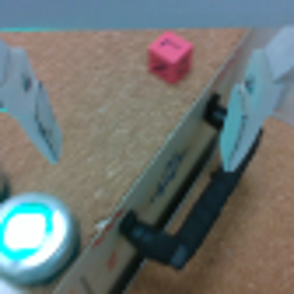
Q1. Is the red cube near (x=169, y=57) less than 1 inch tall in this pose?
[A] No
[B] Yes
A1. [A] No

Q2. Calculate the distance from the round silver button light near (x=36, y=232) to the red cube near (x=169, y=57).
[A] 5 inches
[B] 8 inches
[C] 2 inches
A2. [B] 8 inches

